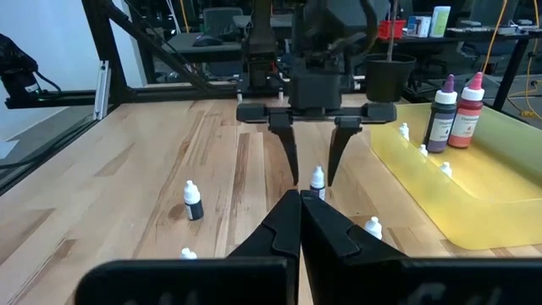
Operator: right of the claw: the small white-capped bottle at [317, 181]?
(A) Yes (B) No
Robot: (A) Yes
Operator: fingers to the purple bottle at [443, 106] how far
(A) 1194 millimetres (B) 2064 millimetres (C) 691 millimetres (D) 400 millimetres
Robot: (D) 400 millimetres
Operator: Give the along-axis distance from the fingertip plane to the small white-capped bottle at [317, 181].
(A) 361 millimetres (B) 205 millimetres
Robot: (B) 205 millimetres
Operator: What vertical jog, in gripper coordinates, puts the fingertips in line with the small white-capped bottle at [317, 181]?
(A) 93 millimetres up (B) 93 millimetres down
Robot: (B) 93 millimetres down
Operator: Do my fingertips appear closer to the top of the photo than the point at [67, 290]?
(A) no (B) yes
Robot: (B) yes
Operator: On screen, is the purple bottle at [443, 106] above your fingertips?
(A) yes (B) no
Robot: (A) yes
